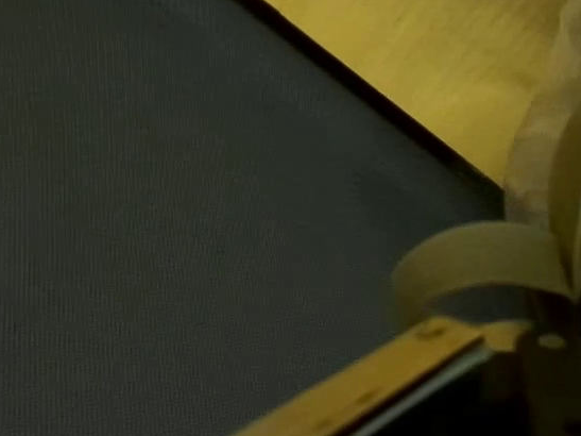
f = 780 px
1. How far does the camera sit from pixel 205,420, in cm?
42.8
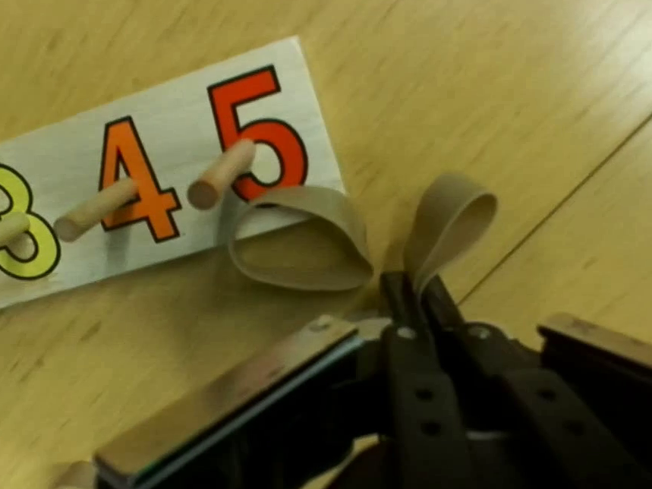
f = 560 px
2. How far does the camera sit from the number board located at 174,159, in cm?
17.5
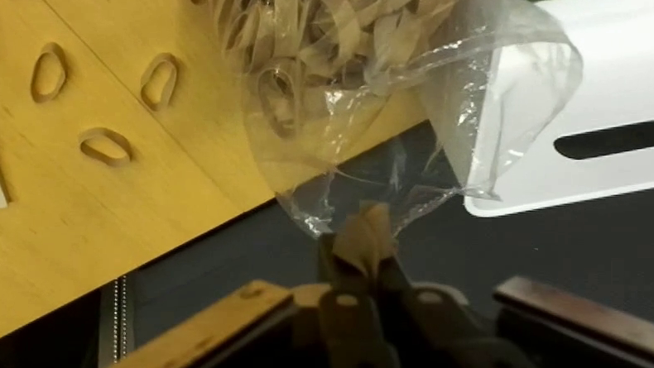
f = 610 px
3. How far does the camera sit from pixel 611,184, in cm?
50.8
